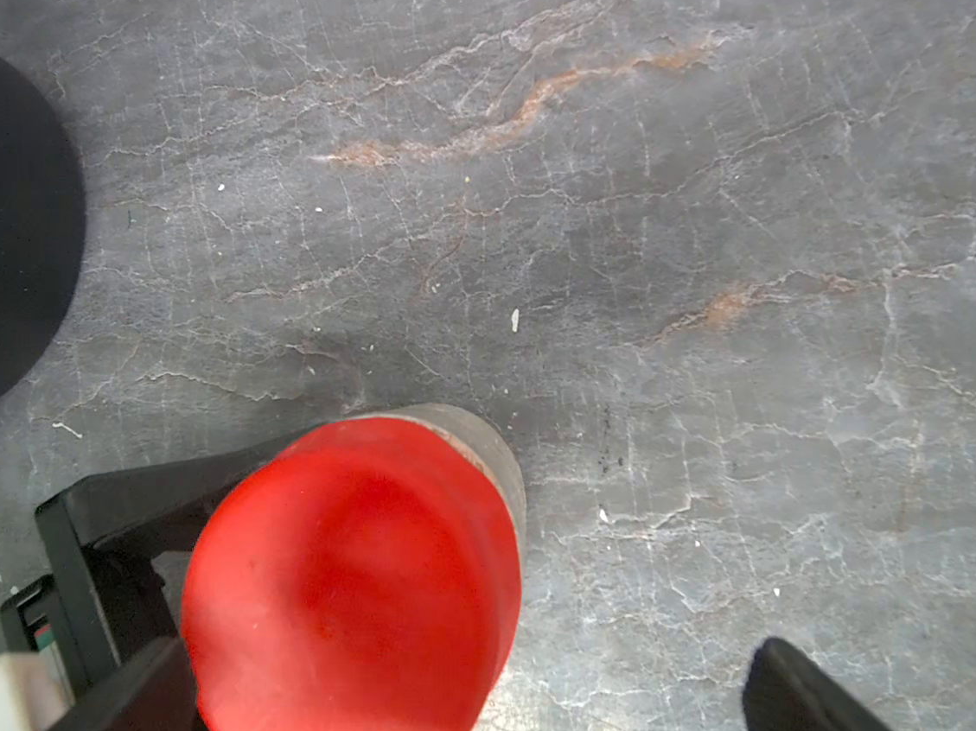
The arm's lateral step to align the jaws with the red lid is 1 inch to the left.
